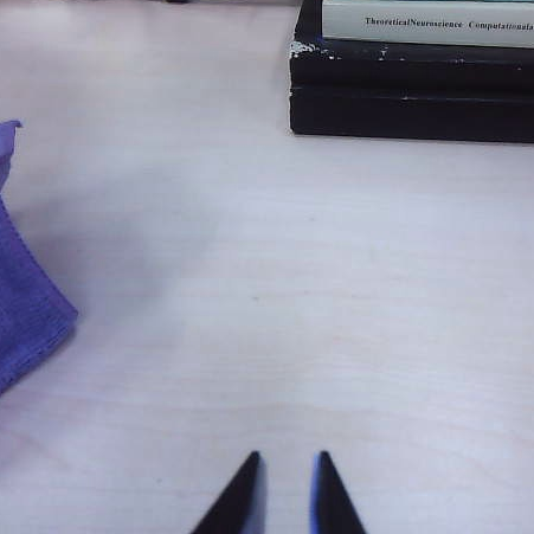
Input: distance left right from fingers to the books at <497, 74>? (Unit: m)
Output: right: 0.099
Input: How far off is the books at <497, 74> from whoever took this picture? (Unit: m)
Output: 0.326
